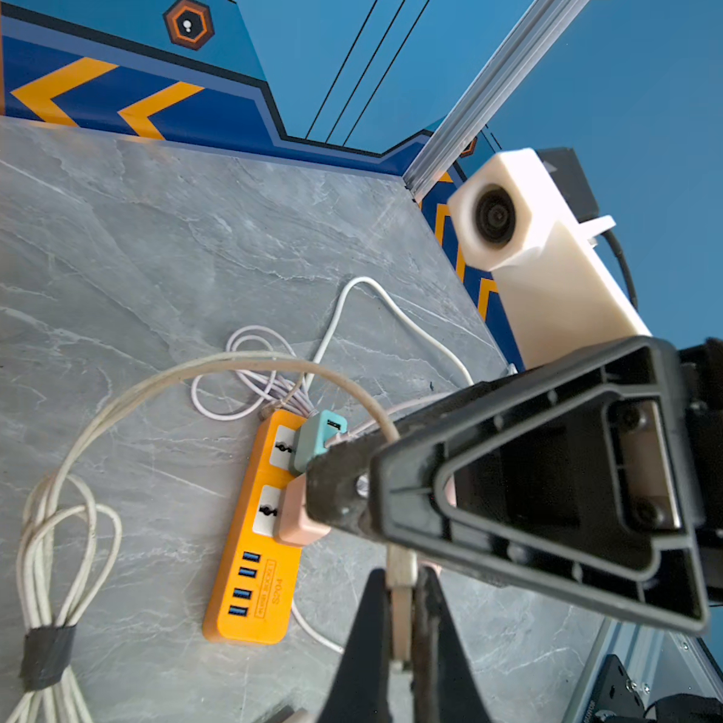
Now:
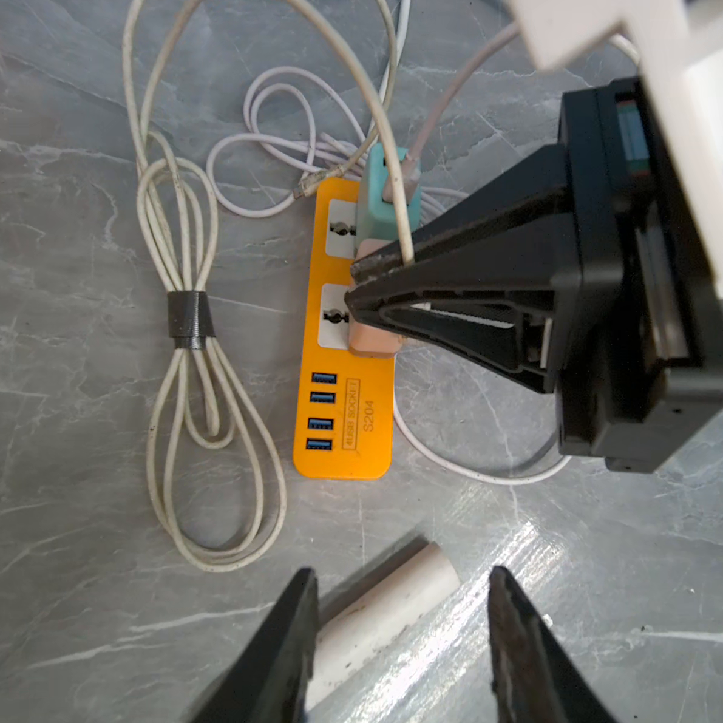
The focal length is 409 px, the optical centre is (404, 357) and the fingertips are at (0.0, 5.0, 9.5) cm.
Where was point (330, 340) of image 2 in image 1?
[261, 528]
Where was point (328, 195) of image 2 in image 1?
[277, 421]
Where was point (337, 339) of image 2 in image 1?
[267, 528]
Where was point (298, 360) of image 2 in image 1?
[232, 539]
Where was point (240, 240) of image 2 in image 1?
[201, 434]
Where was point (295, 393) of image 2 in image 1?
[222, 566]
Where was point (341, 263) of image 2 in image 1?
[279, 472]
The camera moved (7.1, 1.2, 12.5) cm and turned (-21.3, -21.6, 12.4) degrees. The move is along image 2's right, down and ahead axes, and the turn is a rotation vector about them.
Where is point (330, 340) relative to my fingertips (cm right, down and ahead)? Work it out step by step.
Match in image 1: (261, 528)
Lens distortion: small
With the camera's turn undone = (261, 528) rotated by (21.3, 21.6, -12.4) degrees = (445, 370)
Parallax in x = 445 - 330 = 115 px
Pixels from centre = 445 - 404 = 41 px
Depth = (focal length * move right - pixels from centre * move ahead) / parallax = (409 * 7.1 - 41 * 12.5) / 115 = (2903.9 - 512.5) / 115 = 2391.4 / 115 = 20.8 cm
Right of the camera = (x - centre x) * depth / focal length = (330 - 404) * 20.8 / 409 = -3.8 cm
Down from the camera = (y - centre y) * depth / focal length = (340 - 357) * 20.8 / 409 = -0.9 cm
Offset = (right, down, depth) - fingertips = (-3.8, -0.9, 20.8) - (0.0, 5.0, 9.5) = (-3.8, -5.9, 11.3) cm
Between the fingers? no
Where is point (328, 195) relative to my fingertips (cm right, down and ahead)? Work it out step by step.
Match in image 1: (277, 421)
Lens distortion: small
With the camera's turn undone = (277, 421) rotated by (21.3, 21.6, -12.4) degrees = (435, 275)
Parallax in x = 435 - 328 = 107 px
Pixels from centre = 435 - 404 = 31 px
Depth = (focal length * move right - pixels from centre * move ahead) / parallax = (409 * 7.1 - 31 * 12.5) / 107 = (2903.9 - 387.5) / 107 = 2516.4 / 107 = 23.5 cm
Right of the camera: about -4.4 cm
Down from the camera: about -8.7 cm
Offset = (right, down, depth) - fingertips = (-4.4, -8.7, 23.5) - (0.0, 5.0, 9.5) = (-4.4, -13.7, 14.0) cm
Between the fingers? no
